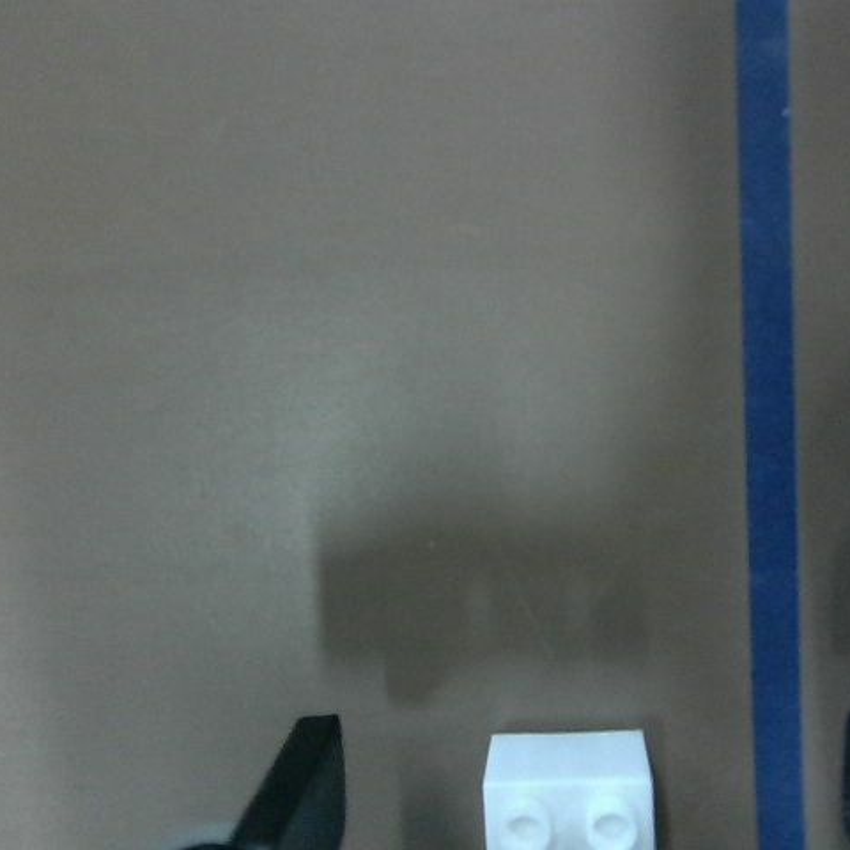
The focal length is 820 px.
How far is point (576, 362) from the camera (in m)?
0.158
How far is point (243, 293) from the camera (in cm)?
15.8
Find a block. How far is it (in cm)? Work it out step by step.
Position in the image: (567, 787)
Opposite edges: (482, 789), (654, 789)
Apparent size = 654 - 482 = 172 px
True size ≈ 3.2 cm
Distance from the camera = focal length * true size / apparent size = 820 * 3.2 / 172 = 15.3 cm
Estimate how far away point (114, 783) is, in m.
0.173
